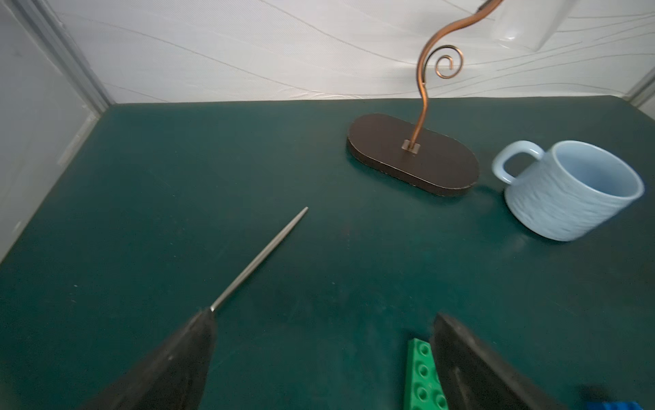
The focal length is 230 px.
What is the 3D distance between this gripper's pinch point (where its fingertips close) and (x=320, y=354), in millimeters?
162

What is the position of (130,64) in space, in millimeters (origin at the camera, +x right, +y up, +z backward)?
(-358, 232, -421)

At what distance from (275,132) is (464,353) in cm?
40.5

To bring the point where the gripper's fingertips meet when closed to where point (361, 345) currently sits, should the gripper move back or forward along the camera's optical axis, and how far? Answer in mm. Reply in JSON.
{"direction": "forward", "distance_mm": 137}

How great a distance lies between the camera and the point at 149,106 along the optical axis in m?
0.46

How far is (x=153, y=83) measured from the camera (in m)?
0.45

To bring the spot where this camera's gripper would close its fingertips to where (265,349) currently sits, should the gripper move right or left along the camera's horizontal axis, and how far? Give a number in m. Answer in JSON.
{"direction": "left", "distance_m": 0.059}

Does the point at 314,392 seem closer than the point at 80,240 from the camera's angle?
Yes

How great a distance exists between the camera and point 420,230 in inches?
12.27

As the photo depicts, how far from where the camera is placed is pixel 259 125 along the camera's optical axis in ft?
1.42

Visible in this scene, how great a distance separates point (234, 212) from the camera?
0.32 metres

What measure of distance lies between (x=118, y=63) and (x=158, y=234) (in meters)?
0.34

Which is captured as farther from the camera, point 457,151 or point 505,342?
point 457,151

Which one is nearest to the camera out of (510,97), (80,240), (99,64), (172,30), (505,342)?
(505,342)

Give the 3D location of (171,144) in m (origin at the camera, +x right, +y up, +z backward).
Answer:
(-0.263, 0.089, -0.394)

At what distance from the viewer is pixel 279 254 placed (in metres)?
0.29

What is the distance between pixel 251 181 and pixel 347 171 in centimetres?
15.1

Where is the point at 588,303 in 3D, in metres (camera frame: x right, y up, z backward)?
(0.303, -0.112, -0.262)

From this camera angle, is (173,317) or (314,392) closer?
(314,392)

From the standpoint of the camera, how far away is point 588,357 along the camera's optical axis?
0.763 feet

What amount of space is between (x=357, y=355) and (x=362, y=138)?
29.4 centimetres

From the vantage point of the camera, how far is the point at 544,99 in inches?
20.45

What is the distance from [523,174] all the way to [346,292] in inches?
11.73

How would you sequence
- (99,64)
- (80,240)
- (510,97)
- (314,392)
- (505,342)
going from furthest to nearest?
(510,97)
(99,64)
(80,240)
(505,342)
(314,392)

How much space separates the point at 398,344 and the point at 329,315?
0.246 ft

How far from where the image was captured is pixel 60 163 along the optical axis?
1.258ft

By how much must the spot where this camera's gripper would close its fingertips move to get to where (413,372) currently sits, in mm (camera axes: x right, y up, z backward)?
(83, -100, -118)
